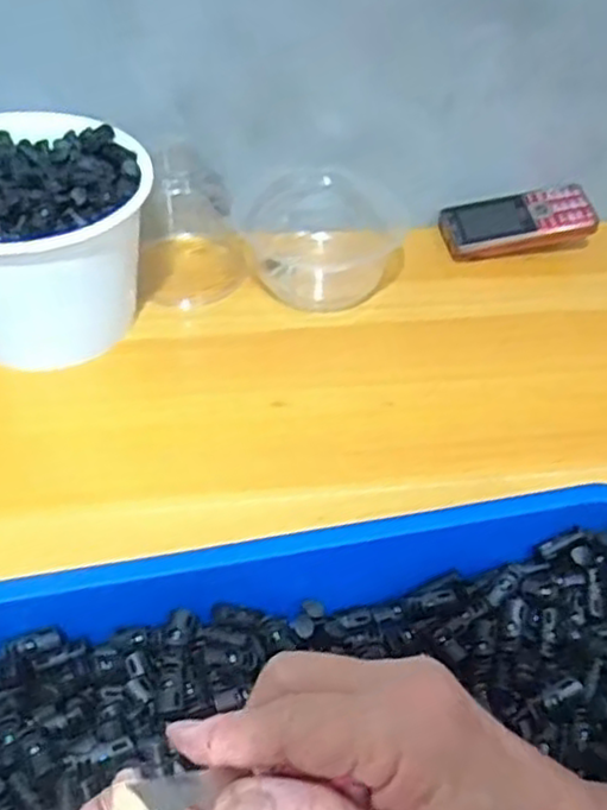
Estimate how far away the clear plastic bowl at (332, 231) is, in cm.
67.5
